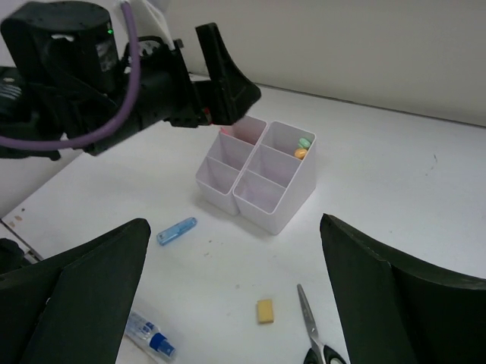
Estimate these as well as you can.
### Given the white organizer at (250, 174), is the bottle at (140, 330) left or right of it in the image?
left

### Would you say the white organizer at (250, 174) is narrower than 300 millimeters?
yes

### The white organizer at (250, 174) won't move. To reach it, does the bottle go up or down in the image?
up

